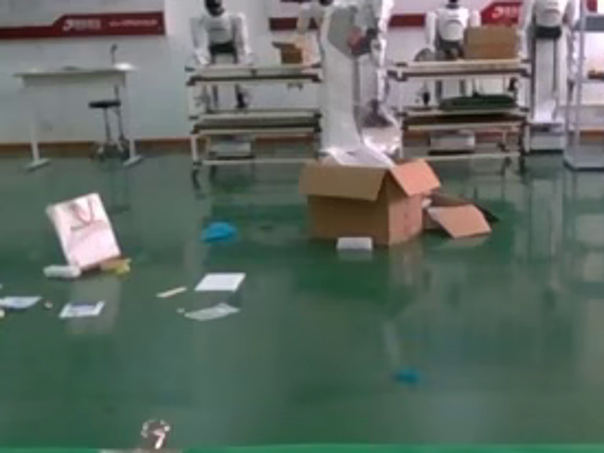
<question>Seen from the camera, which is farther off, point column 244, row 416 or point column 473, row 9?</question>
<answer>point column 473, row 9</answer>
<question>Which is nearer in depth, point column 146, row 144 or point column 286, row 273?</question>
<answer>point column 286, row 273</answer>
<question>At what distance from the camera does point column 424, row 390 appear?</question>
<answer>2.99 metres</answer>
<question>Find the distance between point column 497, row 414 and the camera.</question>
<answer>2.80 metres</answer>
